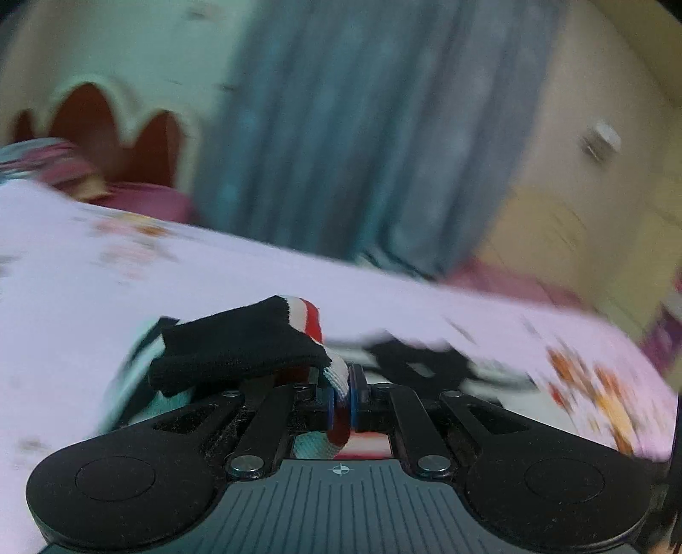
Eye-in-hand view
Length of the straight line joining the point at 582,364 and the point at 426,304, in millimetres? 387 millimetres.
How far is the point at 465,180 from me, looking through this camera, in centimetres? 143.7 centimetres.
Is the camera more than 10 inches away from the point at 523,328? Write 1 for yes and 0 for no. 1
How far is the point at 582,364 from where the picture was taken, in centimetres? 51.7 centimetres.
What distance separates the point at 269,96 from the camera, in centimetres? 123.0 centimetres.
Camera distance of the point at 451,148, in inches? 52.9 inches.
